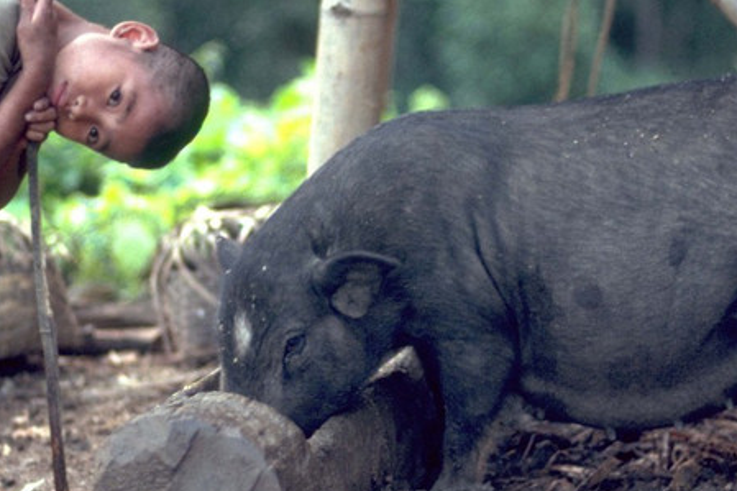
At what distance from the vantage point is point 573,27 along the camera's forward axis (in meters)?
5.20

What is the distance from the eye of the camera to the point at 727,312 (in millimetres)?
3578

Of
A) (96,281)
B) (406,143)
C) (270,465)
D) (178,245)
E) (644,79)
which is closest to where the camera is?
(270,465)

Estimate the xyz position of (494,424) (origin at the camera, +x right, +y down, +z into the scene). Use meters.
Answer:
(0.31, 0.45, 3.63)

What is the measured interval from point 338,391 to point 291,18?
37.8 ft

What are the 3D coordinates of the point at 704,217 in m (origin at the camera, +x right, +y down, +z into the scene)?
(0.81, -0.07, 3.51)

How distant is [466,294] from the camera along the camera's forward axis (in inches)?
137

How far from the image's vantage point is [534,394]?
3.71 meters

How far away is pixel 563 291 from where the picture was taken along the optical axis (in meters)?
3.56

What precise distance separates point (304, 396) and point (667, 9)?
12.0 metres

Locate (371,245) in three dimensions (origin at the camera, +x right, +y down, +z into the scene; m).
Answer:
(0.01, 0.00, 3.49)

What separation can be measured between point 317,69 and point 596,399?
4.97 feet

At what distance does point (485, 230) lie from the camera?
3542 millimetres

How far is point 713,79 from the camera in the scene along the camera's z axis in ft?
12.6

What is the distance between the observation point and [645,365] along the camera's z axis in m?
3.62

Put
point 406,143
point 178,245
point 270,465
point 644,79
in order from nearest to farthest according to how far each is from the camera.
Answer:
point 270,465 < point 406,143 < point 178,245 < point 644,79

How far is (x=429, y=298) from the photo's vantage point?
350cm

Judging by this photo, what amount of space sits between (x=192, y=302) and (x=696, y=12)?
32.8 ft

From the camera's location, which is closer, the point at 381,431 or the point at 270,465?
the point at 270,465

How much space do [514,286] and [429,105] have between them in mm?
6208

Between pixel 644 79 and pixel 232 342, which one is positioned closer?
pixel 232 342

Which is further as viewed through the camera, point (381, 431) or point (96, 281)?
point (96, 281)

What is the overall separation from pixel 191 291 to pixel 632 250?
8.76 ft
